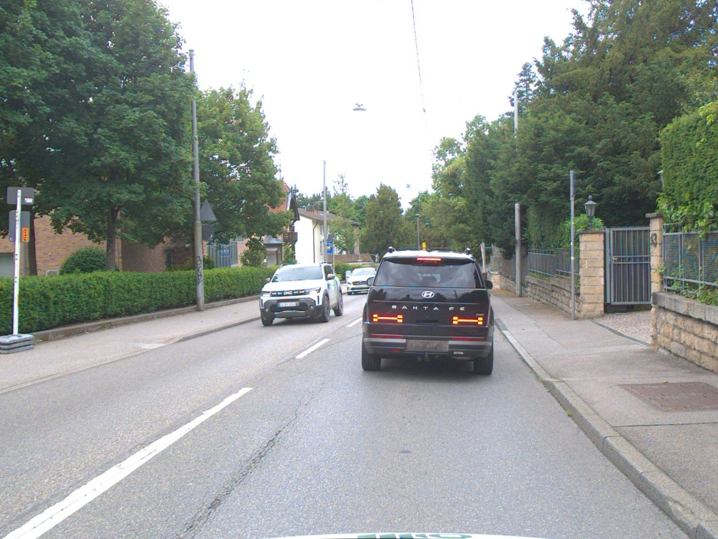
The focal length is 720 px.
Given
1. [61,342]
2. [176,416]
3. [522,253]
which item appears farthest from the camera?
[522,253]

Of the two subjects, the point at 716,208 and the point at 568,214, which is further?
the point at 568,214

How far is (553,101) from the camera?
23233mm

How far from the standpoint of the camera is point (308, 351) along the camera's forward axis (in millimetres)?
12878

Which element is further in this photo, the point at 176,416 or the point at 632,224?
the point at 632,224

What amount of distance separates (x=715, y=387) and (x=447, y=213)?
58222 mm

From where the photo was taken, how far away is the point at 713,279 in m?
9.33

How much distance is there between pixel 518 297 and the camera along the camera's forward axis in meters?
30.2

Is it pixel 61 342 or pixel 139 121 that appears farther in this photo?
pixel 139 121

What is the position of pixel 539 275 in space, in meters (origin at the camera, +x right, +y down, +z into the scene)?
(6.79, 0.20, 27.15)

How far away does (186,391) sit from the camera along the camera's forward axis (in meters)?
8.95

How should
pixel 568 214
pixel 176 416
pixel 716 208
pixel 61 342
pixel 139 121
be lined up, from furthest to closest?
pixel 139 121
pixel 568 214
pixel 61 342
pixel 716 208
pixel 176 416

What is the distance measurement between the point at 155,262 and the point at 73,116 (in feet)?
55.5

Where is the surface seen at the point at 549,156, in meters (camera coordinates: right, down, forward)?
(5.36, -3.01, 20.24)

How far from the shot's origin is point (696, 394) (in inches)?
303

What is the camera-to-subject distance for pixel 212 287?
2901 centimetres

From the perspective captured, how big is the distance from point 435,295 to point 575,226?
10.2 meters

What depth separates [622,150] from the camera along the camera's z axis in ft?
66.2

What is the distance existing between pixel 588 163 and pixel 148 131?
12973mm

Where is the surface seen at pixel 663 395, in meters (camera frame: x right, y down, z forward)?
(3.26, 1.29, 7.69)

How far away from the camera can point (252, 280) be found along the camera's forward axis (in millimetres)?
34967

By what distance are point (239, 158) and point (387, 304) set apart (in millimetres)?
27379

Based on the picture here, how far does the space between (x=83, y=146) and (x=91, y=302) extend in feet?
16.4
